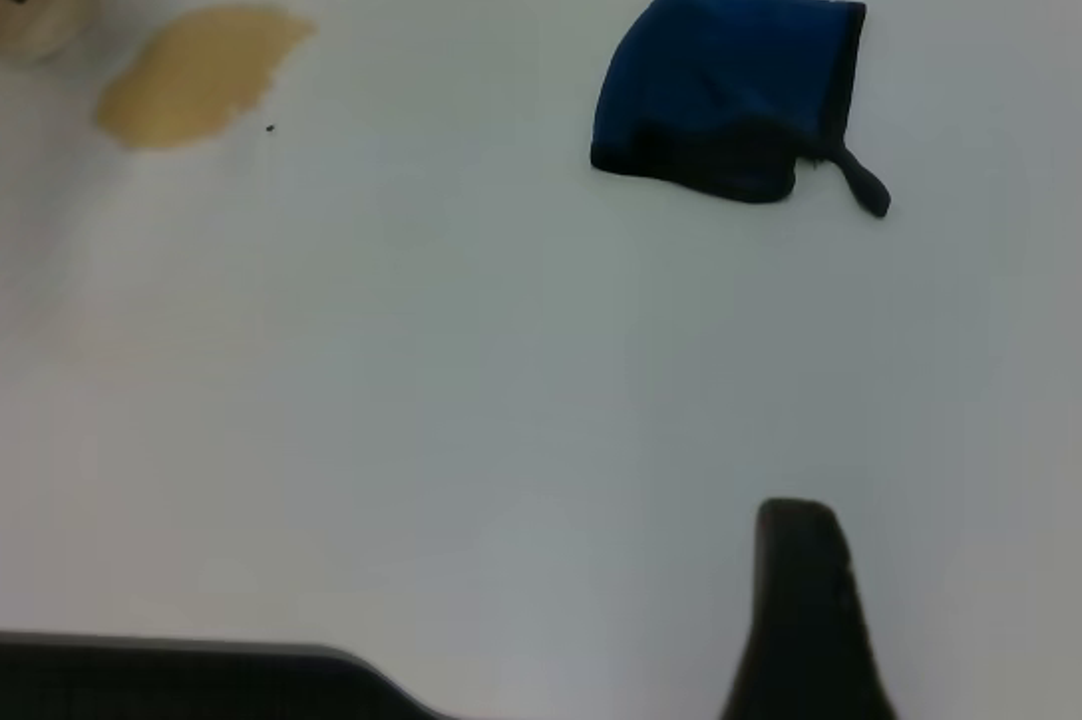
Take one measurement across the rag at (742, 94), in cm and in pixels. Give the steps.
Physical size ≈ 12.2 cm
Edges: (605, 79), (850, 106)
Size in the image = √((850 − 605)² + (106 − 79)²) = 246 px
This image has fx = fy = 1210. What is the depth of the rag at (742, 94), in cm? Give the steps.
Distance = focal length × physical size / size in the image = 1210 × 12.2 / 246 = 60.0 cm
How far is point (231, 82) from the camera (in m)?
0.613
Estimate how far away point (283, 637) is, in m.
0.464
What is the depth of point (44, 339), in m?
0.534
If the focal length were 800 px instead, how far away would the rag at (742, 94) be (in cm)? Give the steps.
Distance = focal length × physical size / size in the image = 800 × 12.2 / 246 = 39.7 cm
